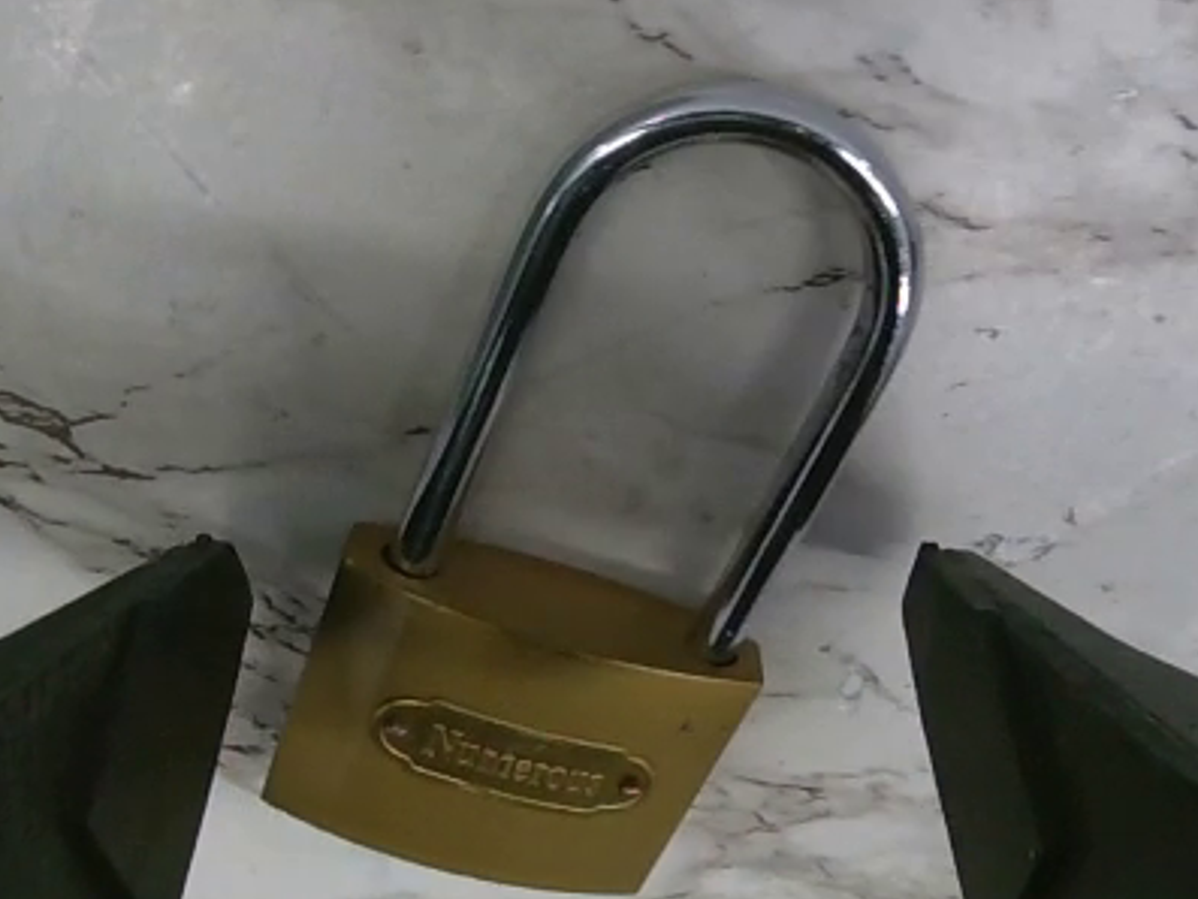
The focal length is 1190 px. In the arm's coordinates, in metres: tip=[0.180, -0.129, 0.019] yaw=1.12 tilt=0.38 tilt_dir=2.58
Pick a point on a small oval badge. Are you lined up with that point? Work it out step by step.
Small oval badge: pixel (442, 740)
Going straight down, the gripper lands at: (574, 533)
Gap right in the image ~ -0.018 m
Gap up in the image ~ -0.021 m
Image right, in the arm's axes = (cos(yaw), sin(yaw)) = (cos(1.12), sin(1.12)) = (0.436, 0.900)
Image up, in the arm's axes = (-sin(yaw), cos(yaw)) = (-0.900, 0.436)
Move = gap right * image right + gap up * image up = -0.018 * (0.436, 0.900) + (-0.021) * (-0.900, 0.436) = (0.011, -0.025) m
Target = tip + move = (0.180, -0.129) + (0.011, -0.025) = (0.191, -0.154) m
Distance to move = sqrt(0.011**2 + (-0.025)**2) = 0.027 m
Lined up (within 0.02 m)? 0.027 >= 0.02, so no
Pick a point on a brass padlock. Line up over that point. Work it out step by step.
Brass padlock: pixel (508, 719)
Going straight down, the gripper lands at: (574, 533)
Gap right in the image ~ -0.009 m
Gap up in the image ~ -0.018 m
Image right, in the arm's axes = (cos(yaw), sin(yaw)) = (cos(1.12), sin(1.12)) = (0.436, 0.900)
Image up, in the arm's axes = (-sin(yaw), cos(yaw)) = (-0.900, 0.436)
Move = gap right * image right + gap up * image up = -0.009 * (0.436, 0.900) + (-0.018) * (-0.900, 0.436) = (0.012, -0.016) m
Target = tip + move = (0.180, -0.129) + (0.012, -0.016) = (0.192, -0.145) m
Distance to move = sqrt(0.012**2 + (-0.016)**2) = 0.02000 m
Lined up already (within 0.02 m)? 0.02000 >= 0.02, so no
